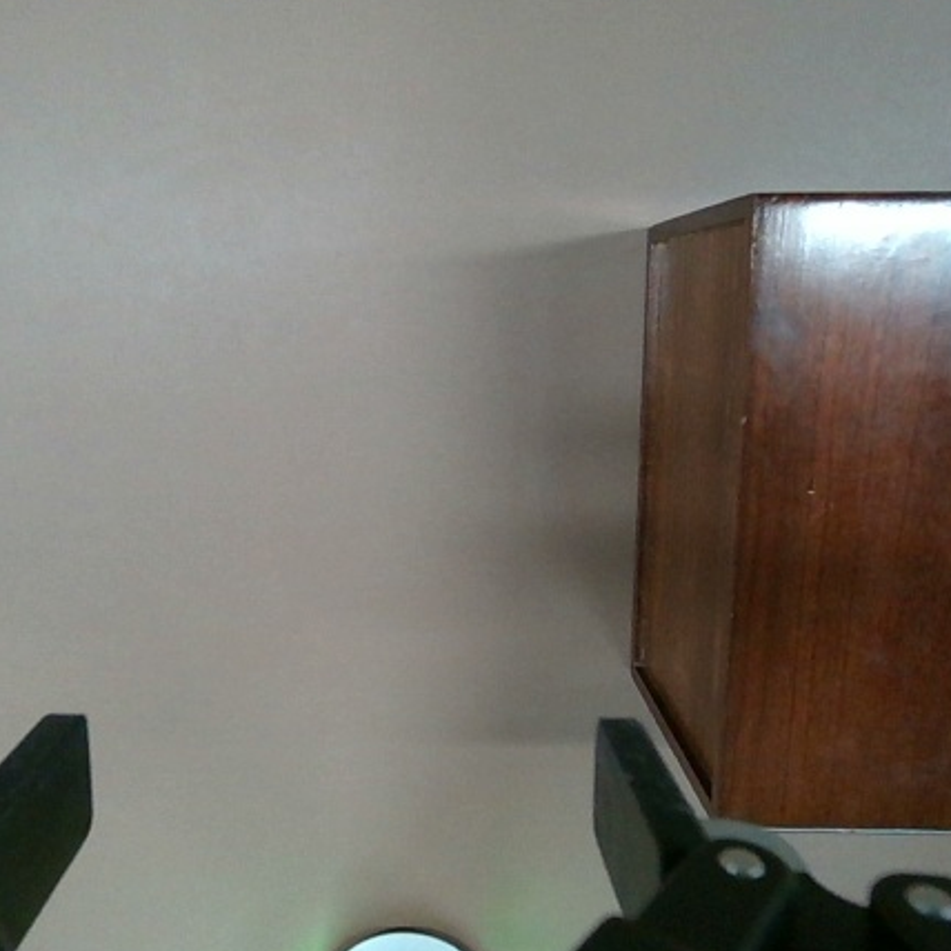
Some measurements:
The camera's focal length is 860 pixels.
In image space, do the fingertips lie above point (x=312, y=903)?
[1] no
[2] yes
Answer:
2
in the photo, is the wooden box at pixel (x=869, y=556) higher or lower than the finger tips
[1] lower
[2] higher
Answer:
2
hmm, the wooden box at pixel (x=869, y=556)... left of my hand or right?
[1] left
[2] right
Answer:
2
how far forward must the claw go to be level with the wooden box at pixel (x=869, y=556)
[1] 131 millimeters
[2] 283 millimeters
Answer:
2
